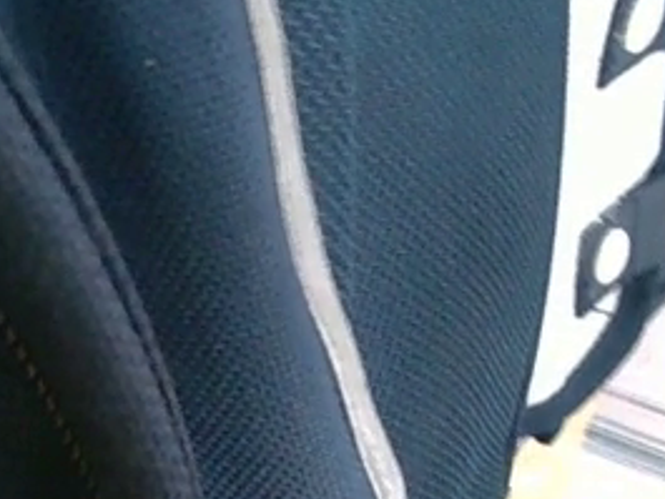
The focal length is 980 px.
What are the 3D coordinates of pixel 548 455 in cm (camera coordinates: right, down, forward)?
(12.8, 12.5, 61.6)

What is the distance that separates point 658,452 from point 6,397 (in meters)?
0.71

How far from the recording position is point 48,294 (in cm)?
6.0

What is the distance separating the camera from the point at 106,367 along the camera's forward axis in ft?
0.21

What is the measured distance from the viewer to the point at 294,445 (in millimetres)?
89

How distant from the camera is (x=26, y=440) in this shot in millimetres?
70

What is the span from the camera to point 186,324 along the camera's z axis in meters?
0.08

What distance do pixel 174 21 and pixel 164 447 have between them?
0.100 ft

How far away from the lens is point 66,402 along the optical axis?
65 millimetres

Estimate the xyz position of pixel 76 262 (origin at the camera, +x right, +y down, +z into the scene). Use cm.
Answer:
(-1.6, 0.1, 6.0)

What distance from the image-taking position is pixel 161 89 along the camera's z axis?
72 mm

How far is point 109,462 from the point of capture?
0.217 feet

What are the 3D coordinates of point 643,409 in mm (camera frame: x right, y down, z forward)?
(217, 115, 732)

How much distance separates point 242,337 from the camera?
83mm
